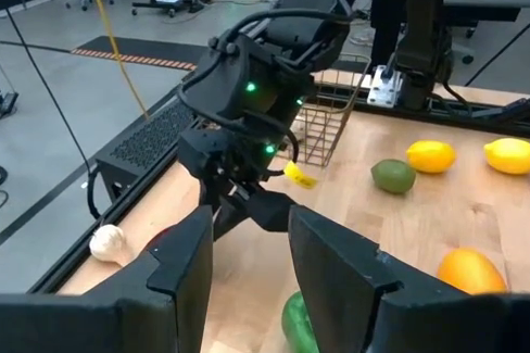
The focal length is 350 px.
For the TCP to reach the green pepper at pixel 297,326, what translation is needed in the TCP frame?
A) right 6 cm, down 18 cm, forward 15 cm
B) left 6 cm, down 18 cm, forward 15 cm
C) right 6 cm, up 18 cm, forward 15 cm
D) left 6 cm, up 18 cm, forward 15 cm
A) right 6 cm, down 18 cm, forward 15 cm
